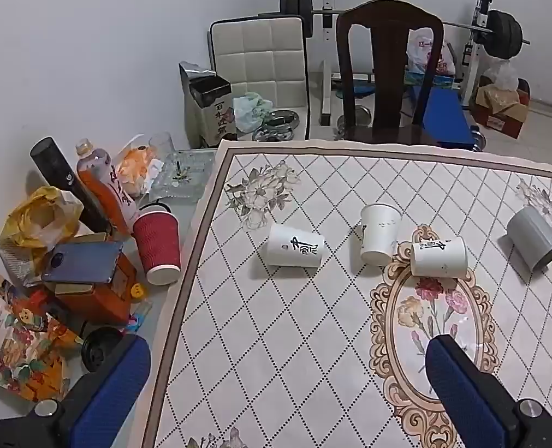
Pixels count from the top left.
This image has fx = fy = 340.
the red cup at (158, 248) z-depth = 55.0 cm
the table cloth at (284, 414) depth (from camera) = 41.7 cm
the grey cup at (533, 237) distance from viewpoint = 47.4 cm
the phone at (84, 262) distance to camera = 46.6 cm
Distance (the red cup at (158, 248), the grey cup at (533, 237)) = 66.9 cm
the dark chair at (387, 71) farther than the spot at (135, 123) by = 31.3 cm
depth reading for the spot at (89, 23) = 59.4 cm
